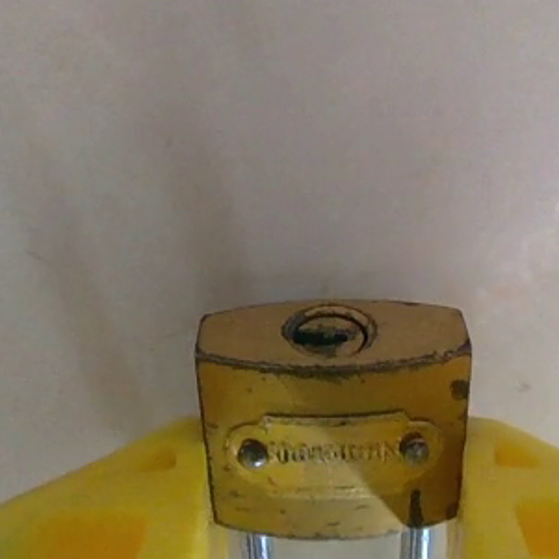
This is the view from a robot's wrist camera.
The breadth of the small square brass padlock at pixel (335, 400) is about 0.03 m.
